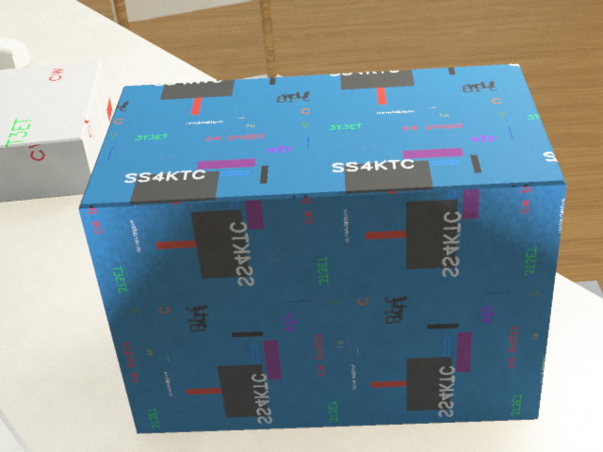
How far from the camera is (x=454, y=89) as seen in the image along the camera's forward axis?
0.260m

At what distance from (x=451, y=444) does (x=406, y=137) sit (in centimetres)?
9.1

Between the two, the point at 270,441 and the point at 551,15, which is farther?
the point at 551,15

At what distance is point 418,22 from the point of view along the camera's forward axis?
3910 mm

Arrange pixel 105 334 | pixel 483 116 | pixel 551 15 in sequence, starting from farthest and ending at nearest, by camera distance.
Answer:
pixel 551 15, pixel 105 334, pixel 483 116

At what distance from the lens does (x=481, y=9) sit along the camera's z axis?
396.7cm

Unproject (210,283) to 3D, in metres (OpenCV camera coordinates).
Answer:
(-0.024, 0.015, 0.239)

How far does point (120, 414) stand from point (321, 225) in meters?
0.101

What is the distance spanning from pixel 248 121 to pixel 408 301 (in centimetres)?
6.6

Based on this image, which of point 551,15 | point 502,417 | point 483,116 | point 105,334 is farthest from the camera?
point 551,15

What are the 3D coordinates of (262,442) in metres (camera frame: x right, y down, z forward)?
(-0.012, 0.064, 0.269)

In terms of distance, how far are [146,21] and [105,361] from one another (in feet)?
13.111

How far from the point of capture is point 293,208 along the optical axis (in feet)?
0.736

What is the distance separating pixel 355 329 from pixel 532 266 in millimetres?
50

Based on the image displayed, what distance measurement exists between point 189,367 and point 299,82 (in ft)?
0.292

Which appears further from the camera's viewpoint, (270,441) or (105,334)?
(105,334)

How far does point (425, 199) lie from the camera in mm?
222

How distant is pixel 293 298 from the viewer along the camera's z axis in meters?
0.241

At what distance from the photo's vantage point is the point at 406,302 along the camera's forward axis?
0.793 feet

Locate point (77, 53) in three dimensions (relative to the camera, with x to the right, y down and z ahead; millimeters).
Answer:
(-123, -95, 500)

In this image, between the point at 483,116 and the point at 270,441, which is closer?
the point at 483,116

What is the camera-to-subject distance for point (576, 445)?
10.23 inches

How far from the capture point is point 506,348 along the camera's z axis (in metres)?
0.251
